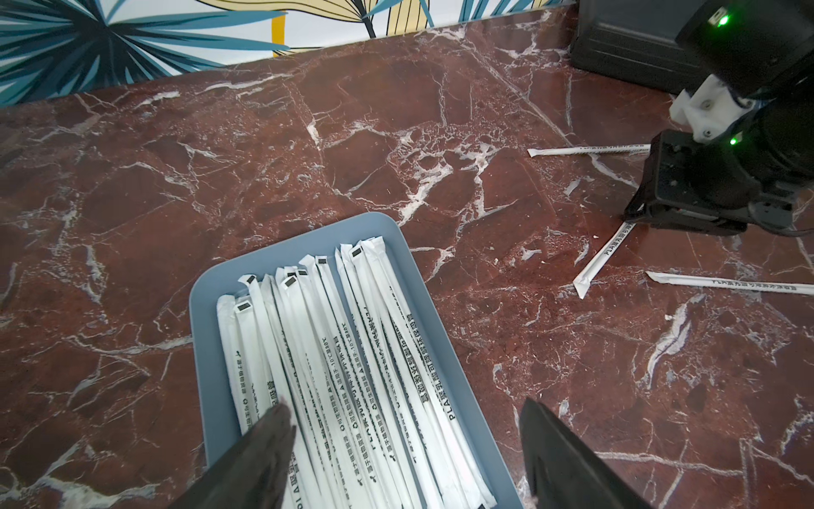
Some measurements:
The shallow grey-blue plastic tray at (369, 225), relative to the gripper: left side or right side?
Left, no doubt.

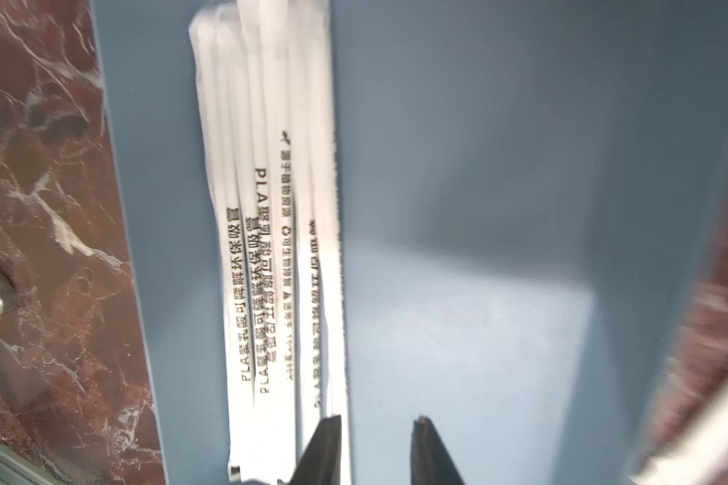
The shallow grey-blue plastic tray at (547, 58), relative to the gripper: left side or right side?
Right, no doubt.

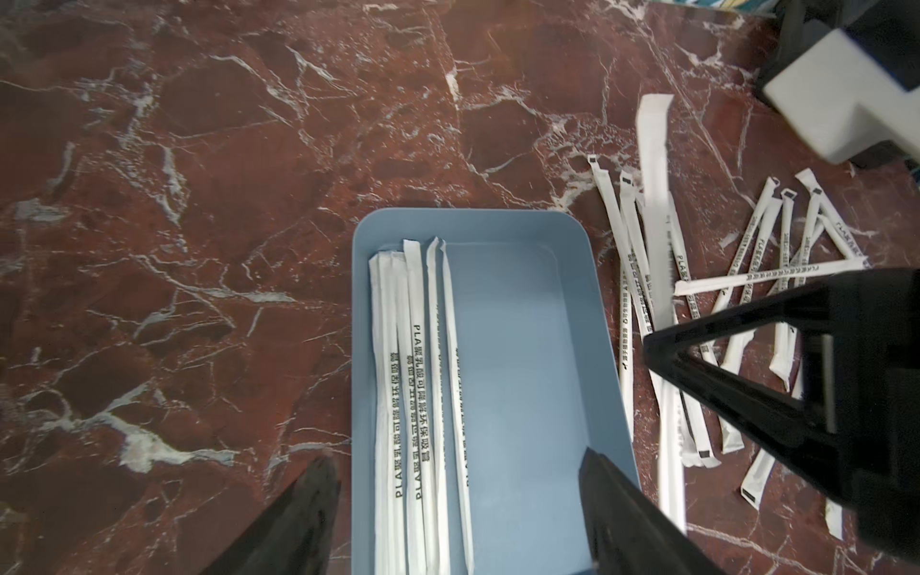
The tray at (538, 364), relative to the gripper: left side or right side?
Right, no doubt.

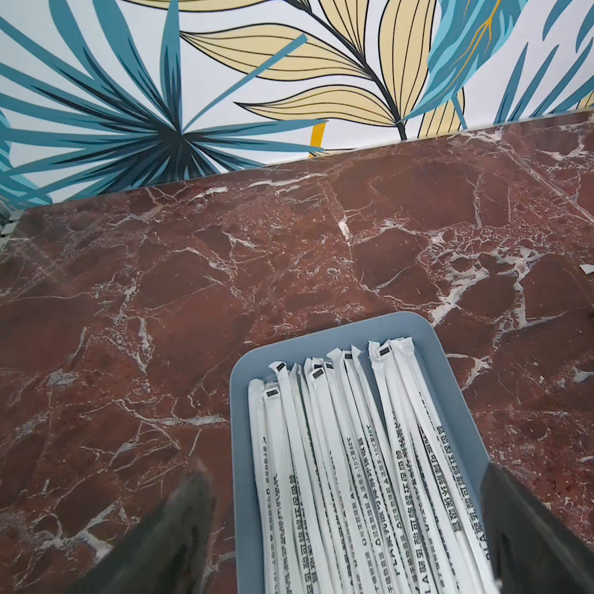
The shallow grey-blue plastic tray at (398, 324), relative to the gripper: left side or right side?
Right, no doubt.

